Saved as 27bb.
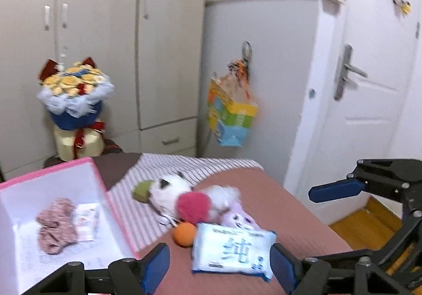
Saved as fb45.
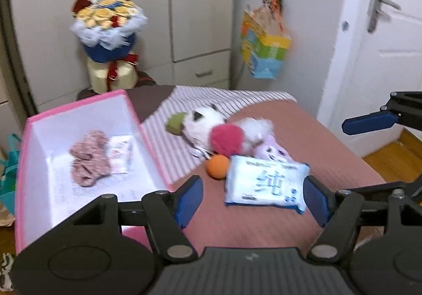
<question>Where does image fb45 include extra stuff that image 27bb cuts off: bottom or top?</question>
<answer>bottom</answer>
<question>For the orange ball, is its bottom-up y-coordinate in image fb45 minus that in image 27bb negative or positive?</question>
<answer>positive</answer>
